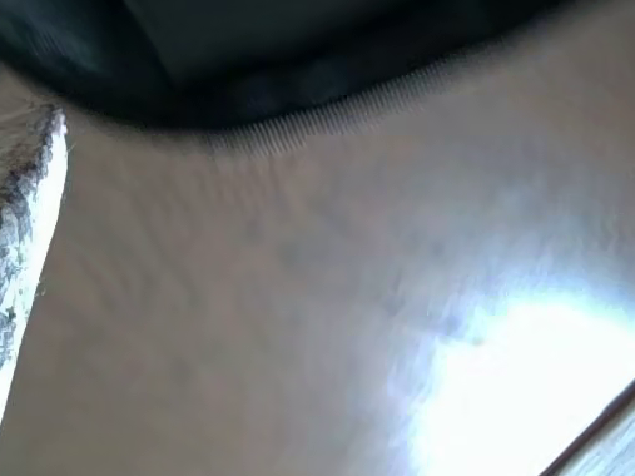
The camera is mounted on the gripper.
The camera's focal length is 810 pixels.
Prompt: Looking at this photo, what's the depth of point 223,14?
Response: About 8.9 in

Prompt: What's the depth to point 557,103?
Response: About 19.3 in

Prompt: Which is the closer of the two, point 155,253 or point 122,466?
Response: Point 155,253

